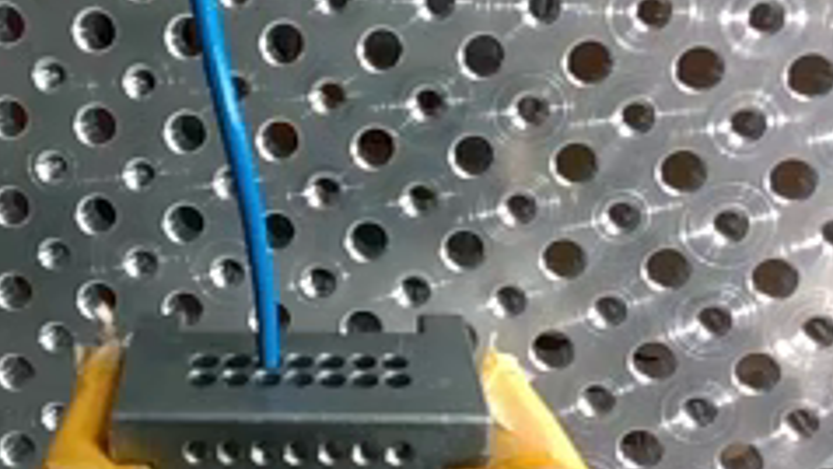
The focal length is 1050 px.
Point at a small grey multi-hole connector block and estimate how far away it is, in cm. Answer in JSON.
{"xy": [348, 425], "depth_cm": 11.4}
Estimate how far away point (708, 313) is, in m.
0.21
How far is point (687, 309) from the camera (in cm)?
21.5
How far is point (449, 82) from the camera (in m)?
0.21
